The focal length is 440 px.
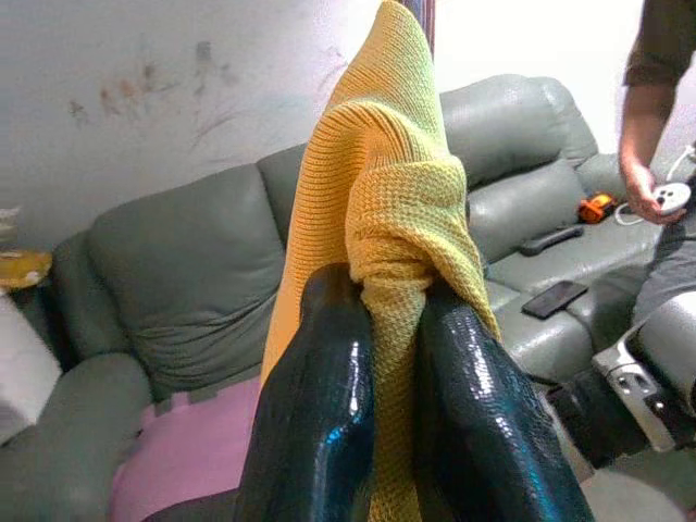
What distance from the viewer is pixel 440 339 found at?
64 mm

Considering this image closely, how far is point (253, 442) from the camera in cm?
6.0

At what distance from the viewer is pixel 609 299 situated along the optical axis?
1036mm

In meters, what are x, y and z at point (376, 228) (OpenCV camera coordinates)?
(0.005, -0.005, 0.078)

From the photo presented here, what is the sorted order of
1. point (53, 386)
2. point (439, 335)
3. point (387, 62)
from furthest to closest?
point (53, 386), point (387, 62), point (439, 335)

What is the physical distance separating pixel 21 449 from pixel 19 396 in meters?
0.112

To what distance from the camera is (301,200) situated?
10.7 centimetres

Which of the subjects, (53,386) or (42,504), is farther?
(53,386)

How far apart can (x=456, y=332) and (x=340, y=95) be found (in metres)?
0.069

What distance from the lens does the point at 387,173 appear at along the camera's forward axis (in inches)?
3.21

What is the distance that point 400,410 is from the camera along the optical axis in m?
0.069

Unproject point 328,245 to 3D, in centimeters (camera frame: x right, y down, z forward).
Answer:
(-0.5, -0.3, 10.5)

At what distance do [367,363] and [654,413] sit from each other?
0.930 feet

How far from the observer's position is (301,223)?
108 mm

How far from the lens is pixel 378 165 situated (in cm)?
8.4

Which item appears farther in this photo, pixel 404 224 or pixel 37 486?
pixel 37 486

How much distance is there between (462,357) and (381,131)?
0.162ft
